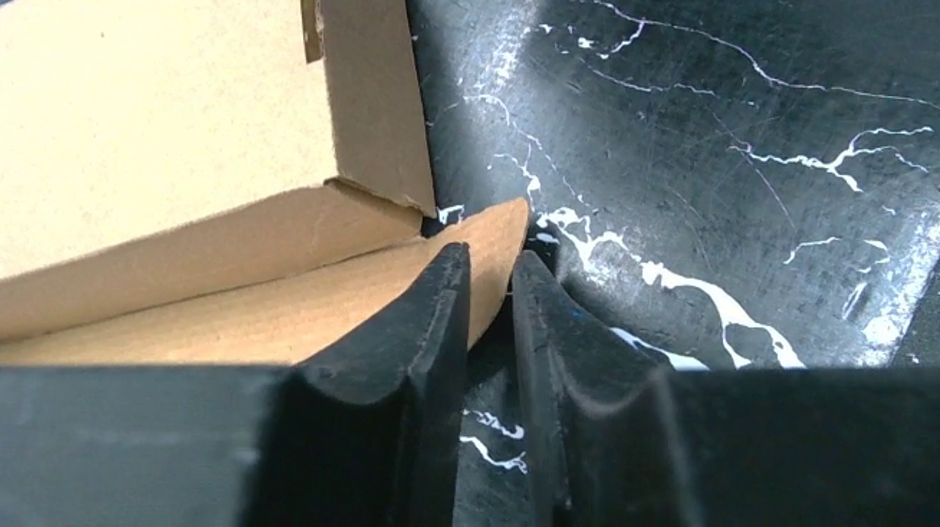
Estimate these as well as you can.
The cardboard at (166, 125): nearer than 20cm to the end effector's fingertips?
Yes.

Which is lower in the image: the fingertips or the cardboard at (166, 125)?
The fingertips.

